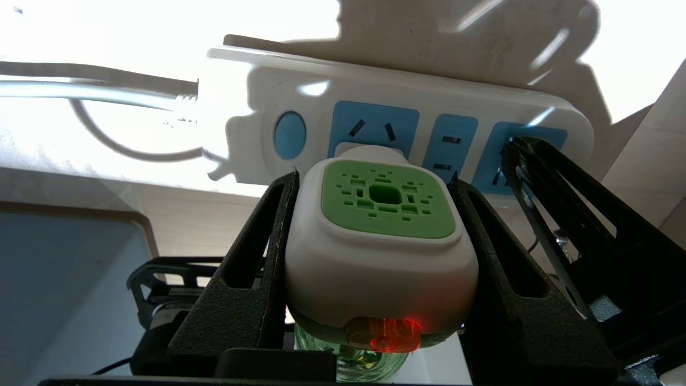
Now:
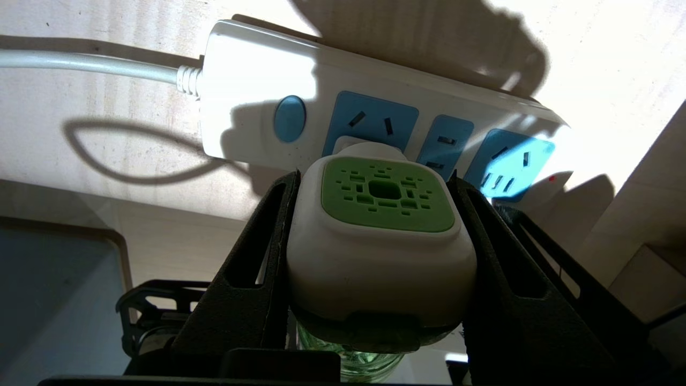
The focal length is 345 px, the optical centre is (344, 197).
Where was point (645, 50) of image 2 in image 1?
out of view
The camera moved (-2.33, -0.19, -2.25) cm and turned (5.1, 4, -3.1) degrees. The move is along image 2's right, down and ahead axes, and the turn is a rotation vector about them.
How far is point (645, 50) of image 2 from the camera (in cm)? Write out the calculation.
Match in image 1: out of view, so can't triangulate
Estimated depth: about 14.5 cm
